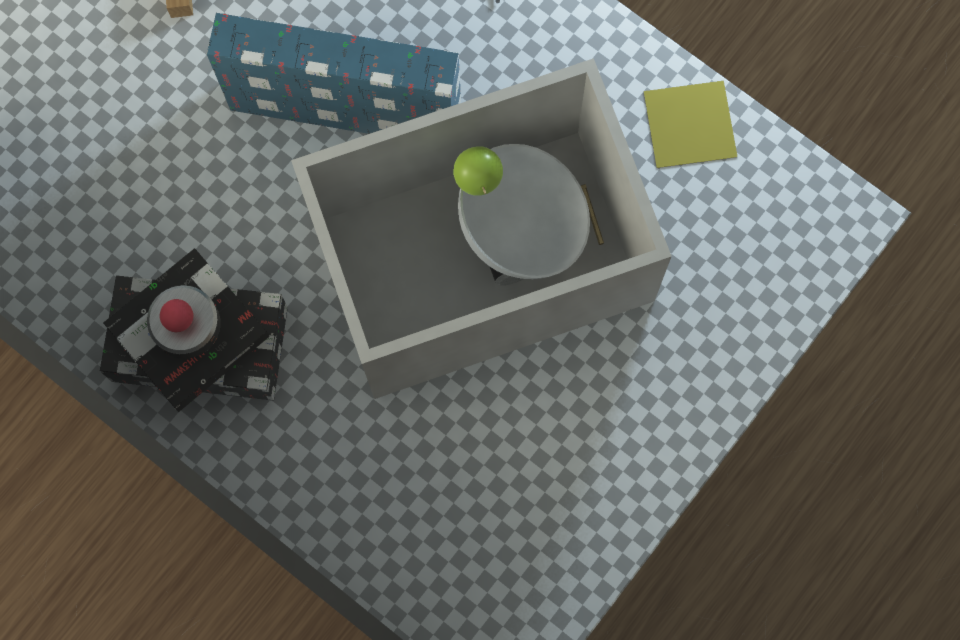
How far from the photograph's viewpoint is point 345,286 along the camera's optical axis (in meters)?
2.011

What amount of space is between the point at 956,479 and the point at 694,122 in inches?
34.66

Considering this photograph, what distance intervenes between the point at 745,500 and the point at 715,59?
29.79 inches

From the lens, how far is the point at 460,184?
2080mm

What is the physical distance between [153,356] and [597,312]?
0.550 metres

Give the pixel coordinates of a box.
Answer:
(203, 367)

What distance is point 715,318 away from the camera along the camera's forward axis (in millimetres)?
2225

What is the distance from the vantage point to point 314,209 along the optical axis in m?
2.033

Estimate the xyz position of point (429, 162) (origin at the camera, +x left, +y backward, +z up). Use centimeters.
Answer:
(6.4, -218.5, 19.8)

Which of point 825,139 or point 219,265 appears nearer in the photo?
point 219,265

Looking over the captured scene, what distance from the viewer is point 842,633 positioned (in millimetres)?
2749

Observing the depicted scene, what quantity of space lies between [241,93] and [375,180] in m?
0.212

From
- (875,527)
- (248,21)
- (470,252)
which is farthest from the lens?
(875,527)

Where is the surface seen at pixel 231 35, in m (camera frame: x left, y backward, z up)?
(0.301, -2.105, 0.345)

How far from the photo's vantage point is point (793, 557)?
277.7 centimetres

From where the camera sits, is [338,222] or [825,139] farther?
[825,139]

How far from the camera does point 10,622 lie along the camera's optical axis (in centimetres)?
276.2

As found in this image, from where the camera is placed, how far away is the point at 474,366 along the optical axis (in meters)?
2.213

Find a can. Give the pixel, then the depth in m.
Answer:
(194, 333), 2.086 m
